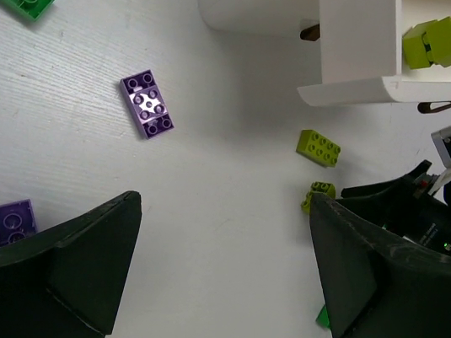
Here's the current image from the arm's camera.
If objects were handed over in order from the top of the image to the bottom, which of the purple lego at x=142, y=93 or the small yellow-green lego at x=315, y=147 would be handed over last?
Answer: the small yellow-green lego
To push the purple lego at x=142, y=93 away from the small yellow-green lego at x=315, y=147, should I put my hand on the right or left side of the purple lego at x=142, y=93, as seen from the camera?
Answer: right
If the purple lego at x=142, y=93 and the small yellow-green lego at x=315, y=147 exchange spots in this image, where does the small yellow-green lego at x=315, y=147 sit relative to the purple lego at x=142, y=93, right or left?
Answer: left
